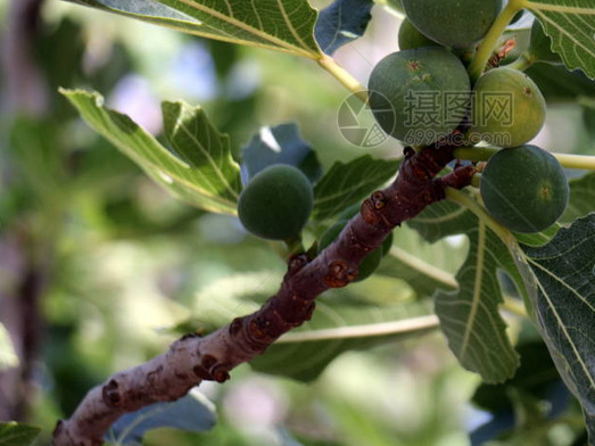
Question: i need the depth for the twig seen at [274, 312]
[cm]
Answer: 63.4

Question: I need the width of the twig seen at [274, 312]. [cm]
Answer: 1.4

